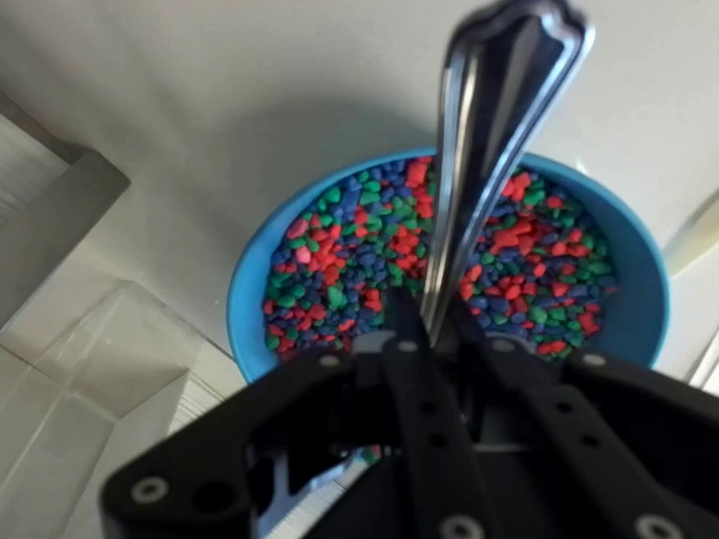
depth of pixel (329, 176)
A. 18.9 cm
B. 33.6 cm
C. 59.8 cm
A
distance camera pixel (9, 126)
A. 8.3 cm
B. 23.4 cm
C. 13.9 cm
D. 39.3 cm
B
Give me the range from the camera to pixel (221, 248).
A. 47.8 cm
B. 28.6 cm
B
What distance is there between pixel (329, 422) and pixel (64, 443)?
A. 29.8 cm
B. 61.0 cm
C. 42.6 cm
A
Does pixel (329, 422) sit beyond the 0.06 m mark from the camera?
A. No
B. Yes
B
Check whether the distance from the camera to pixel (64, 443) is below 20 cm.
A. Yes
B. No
B
